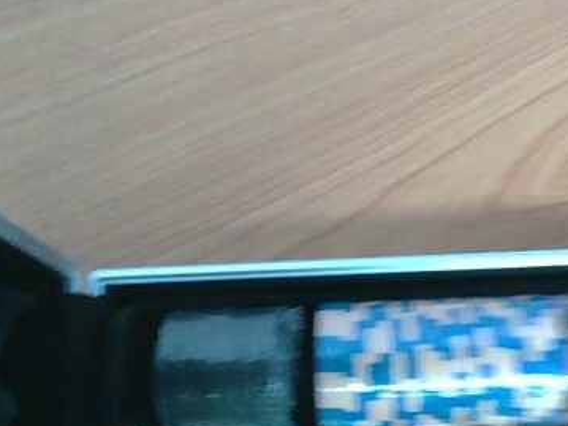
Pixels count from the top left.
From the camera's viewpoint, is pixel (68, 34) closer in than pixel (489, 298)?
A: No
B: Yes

A

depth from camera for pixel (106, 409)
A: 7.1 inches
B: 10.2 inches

A

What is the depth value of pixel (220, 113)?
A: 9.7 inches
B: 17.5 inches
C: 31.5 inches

A

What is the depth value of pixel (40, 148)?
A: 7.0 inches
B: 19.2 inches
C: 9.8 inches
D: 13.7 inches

C

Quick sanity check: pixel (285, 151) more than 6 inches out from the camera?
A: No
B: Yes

B

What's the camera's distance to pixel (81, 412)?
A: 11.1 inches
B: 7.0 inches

B

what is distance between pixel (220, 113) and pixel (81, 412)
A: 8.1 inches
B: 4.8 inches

B

